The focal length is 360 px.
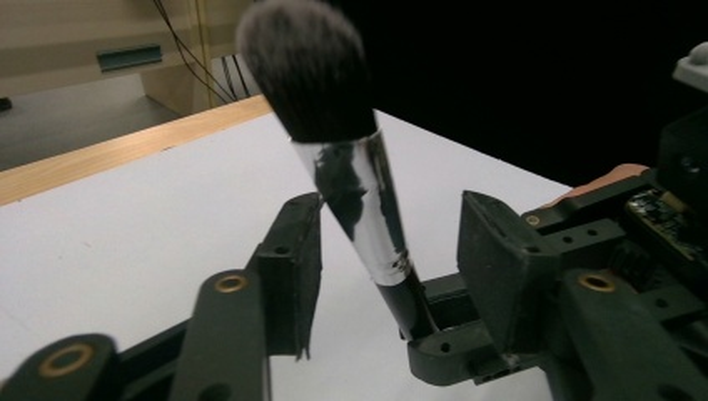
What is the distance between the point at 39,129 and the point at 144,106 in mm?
427

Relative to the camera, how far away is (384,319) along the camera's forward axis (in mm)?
246

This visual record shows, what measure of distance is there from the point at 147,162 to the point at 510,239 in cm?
37.7

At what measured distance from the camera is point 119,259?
0.27m

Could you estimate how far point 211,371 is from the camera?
0.05 metres

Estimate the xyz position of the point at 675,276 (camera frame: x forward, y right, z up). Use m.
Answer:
(0.123, 0.110, -0.026)

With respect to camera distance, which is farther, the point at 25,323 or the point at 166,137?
the point at 166,137

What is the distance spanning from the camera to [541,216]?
0.484ft

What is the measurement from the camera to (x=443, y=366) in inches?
4.56

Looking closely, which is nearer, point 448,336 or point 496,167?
point 448,336

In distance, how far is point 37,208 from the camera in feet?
0.98

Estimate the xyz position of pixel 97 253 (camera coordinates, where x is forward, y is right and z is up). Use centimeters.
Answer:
(26.8, -19.1, -3.9)

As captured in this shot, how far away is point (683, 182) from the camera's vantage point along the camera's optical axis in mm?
129

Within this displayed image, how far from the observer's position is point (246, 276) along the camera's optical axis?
0.235ft

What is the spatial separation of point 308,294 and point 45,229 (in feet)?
0.99

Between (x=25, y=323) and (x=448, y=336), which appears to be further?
(x=25, y=323)

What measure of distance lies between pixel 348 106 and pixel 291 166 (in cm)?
32.9

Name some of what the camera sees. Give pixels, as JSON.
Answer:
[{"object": "brush", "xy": [351, 182]}]
